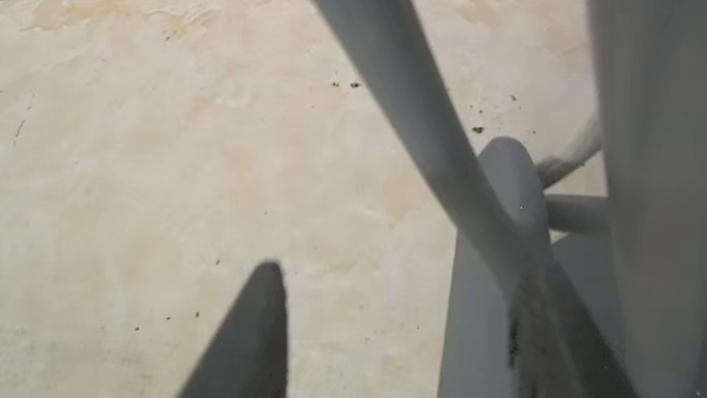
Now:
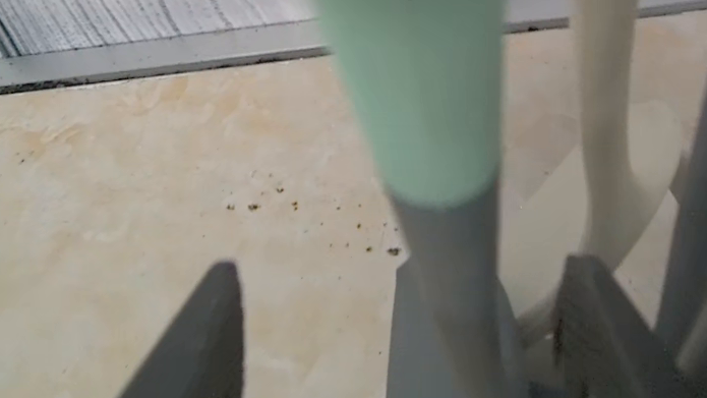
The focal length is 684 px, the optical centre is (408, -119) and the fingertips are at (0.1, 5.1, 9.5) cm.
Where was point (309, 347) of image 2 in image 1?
[399, 203]
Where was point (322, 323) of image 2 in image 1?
[411, 184]
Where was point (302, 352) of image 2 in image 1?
[393, 206]
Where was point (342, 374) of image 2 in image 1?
[426, 227]
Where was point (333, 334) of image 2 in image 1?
[420, 194]
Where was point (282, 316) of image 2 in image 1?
[376, 175]
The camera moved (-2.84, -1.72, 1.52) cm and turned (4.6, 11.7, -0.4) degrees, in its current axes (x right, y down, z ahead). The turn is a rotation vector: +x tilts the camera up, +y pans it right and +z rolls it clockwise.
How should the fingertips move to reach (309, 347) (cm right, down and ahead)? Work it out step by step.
In image 1: (399, 203)
Lens distortion: small, but non-square pixels can throw off triangulation
Depth by eye: about 30.5 cm
Right of the camera: about -4.4 cm
Down from the camera: about 19.3 cm
Offset = (right, down, depth) - fingertips = (-4.4, 19.3, 30.5) - (0.1, 5.1, 9.5) = (-4.5, 14.2, 21.0) cm
Would closing now pinch that exact spot? no
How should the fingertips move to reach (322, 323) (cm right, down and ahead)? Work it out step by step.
In image 1: (411, 184)
Lens distortion: small, but non-square pixels can throw off triangulation
Depth by eye: about 31.0 cm
Right of the camera: about -3.9 cm
Down from the camera: about 18.6 cm
Offset = (right, down, depth) - fingertips = (-3.9, 18.6, 31.0) - (0.1, 5.1, 9.5) = (-4.0, 13.5, 21.5) cm
Would closing now pinch that exact spot? no
